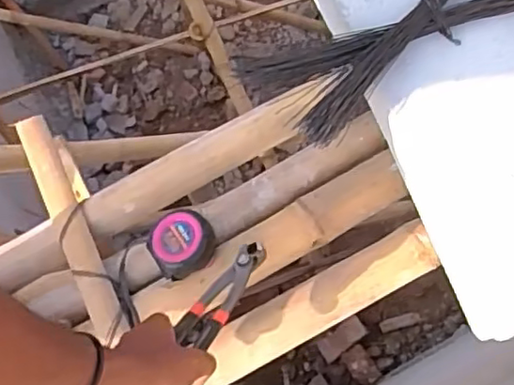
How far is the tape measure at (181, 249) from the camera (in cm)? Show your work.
Edge pixels: (153, 258), (211, 226)
Actual span: about 7.6 cm
Span in the image = sqrt((211 - 153)^2 + (258 - 226)^2) = 66 px
Focal length: about 610 px
Depth = focal length * actual span / span in the image = 610 * 7.6 / 66 = 70.2 cm
